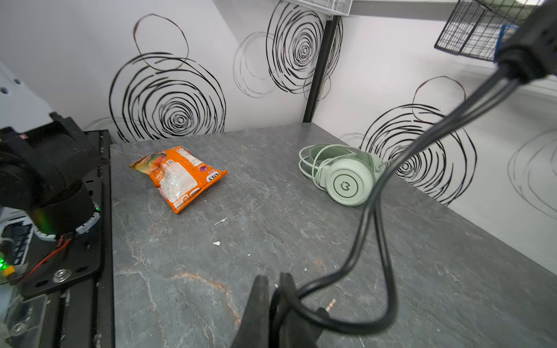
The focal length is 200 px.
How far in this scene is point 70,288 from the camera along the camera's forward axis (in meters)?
0.239

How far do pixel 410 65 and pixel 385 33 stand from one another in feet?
0.424

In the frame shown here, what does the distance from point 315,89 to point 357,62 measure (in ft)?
0.603

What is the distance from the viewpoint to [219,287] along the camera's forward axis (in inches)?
10.58

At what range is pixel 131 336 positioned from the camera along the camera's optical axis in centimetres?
21.5

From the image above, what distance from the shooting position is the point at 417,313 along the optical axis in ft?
0.938

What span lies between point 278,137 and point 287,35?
1.079 feet

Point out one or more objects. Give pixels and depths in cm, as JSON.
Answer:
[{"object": "orange snack bag", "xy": [177, 177], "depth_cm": 37.3}, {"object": "mint-green headphones", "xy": [347, 180], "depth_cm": 41.4}]

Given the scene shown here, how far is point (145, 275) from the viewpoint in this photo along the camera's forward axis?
264mm

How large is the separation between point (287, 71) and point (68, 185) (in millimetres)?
694

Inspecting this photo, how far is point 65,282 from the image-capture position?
0.769ft

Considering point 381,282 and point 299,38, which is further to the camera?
point 299,38

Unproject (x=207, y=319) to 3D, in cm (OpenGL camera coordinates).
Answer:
(-7.9, -16.8, -23.8)

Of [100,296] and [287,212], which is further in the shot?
[287,212]

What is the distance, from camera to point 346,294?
291 millimetres

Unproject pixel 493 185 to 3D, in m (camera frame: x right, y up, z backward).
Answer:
(0.542, -0.028, -0.476)

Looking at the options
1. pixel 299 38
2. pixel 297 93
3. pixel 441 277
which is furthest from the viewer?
pixel 297 93

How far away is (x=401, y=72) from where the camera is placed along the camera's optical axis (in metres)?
0.596
